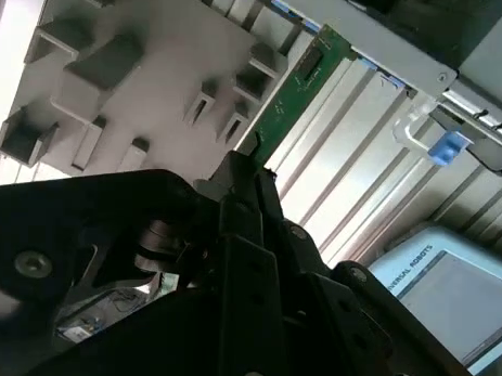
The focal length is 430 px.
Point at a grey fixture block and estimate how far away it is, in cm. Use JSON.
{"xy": [90, 80], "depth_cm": 26.2}
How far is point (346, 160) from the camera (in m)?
0.44
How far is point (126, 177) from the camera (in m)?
0.11
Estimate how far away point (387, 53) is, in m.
0.22
